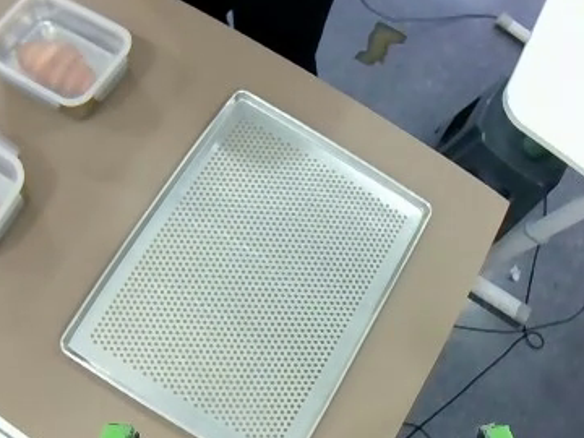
Who's closer to the camera, the point at <508, 34> or the point at <229, 47>? Tell me briefly.
The point at <229, 47>, it seems.

What distance is the point at <234, 351> from the camera at? Use inches. No need to be exact. Tell me briefly.
It's 27 inches away.

Kindly provide the distance between the point at <412, 90> and the point at <234, 351>. Use inches. No need to be exact. Tell me briefly.
About 57 inches apart.

The point at <416, 435>: more than 150 inches from the lens or not? Write 1 for yes and 0 for no.
0

